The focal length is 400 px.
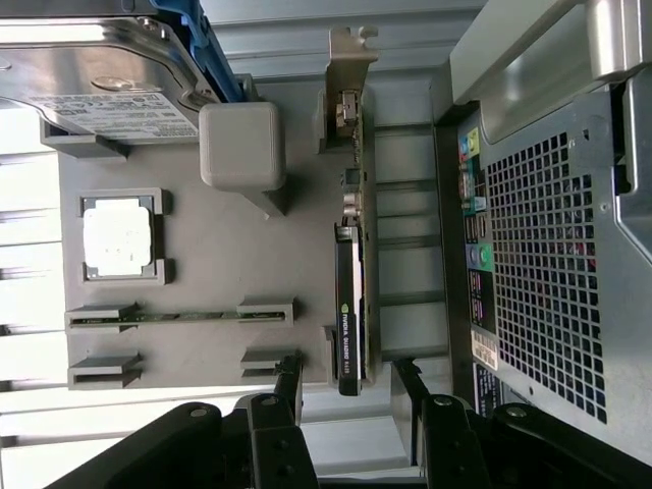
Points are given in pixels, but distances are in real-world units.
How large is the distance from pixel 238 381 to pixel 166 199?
136 millimetres

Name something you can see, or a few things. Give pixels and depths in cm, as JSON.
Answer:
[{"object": "gpu", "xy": [349, 330], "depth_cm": 20.5}, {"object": "hard drive", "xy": [91, 61], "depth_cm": 14.6}]

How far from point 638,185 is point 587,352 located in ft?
0.211

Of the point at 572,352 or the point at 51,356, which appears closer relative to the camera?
the point at 572,352

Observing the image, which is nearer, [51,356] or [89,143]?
[89,143]

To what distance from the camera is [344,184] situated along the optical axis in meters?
0.213

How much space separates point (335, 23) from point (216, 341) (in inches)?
9.42

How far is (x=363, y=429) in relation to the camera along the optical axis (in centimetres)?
28.6

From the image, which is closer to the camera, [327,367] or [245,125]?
[245,125]

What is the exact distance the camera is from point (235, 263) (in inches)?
10.92

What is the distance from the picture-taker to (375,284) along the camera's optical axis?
27.7 centimetres

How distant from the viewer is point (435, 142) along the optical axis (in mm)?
271

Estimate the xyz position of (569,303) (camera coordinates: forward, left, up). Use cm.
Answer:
(16.0, -9.9, -2.2)

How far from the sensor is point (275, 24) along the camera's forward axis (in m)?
0.282

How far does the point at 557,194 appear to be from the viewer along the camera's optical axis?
16.5 centimetres

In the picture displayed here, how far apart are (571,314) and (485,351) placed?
97 millimetres

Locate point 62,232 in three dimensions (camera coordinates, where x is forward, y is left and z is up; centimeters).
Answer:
(27.6, 18.2, 1.2)

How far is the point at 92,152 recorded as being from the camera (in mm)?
257
